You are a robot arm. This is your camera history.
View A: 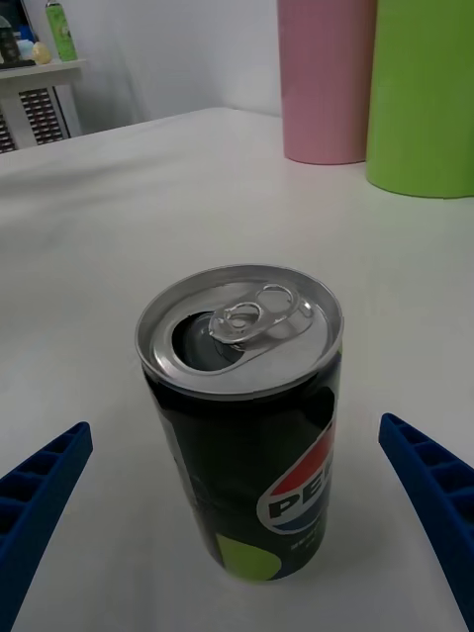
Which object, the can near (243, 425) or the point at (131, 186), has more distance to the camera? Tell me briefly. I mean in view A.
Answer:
Farther: the point at (131, 186)
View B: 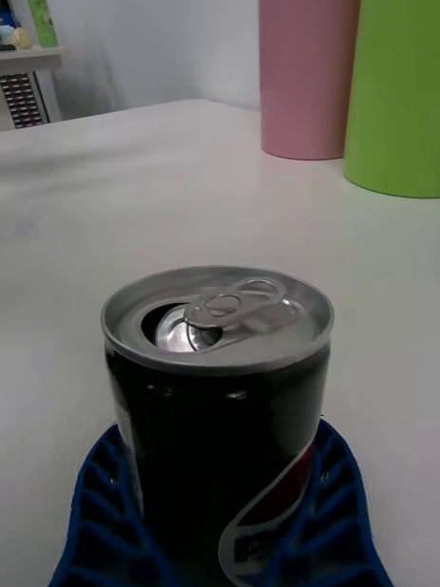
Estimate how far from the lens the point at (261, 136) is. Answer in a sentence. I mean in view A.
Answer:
I'd estimate 683 millimetres.
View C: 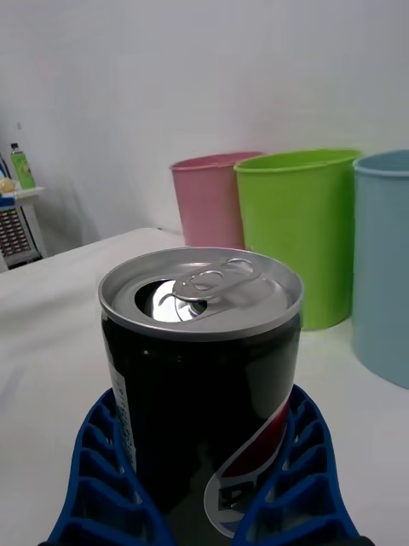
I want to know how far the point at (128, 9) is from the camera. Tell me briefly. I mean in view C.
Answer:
748 millimetres or so.
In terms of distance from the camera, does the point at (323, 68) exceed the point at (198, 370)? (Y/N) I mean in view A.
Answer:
Y
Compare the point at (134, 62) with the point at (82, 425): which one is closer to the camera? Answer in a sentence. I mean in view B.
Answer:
It's the point at (82, 425).
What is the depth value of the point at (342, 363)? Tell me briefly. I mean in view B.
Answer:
About 209 millimetres.
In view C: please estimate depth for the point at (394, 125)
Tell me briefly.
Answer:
About 419 millimetres from the camera.
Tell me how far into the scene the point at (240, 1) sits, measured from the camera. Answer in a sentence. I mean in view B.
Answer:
That's 707 millimetres.
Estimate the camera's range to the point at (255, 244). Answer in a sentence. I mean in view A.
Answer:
It's 356 millimetres away.
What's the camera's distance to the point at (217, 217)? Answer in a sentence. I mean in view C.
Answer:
I'd estimate 535 millimetres.
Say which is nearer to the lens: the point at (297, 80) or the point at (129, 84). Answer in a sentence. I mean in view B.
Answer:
I'd say the point at (297, 80).
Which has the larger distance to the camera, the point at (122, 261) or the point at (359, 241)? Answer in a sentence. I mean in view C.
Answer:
That would be the point at (122, 261).
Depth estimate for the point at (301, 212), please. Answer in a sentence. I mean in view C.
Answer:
The camera is 397 millimetres from the point at (301, 212).
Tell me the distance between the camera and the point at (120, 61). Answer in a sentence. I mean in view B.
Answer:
I'd say 1279 millimetres.
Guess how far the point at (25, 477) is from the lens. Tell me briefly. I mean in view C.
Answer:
About 317 millimetres from the camera.
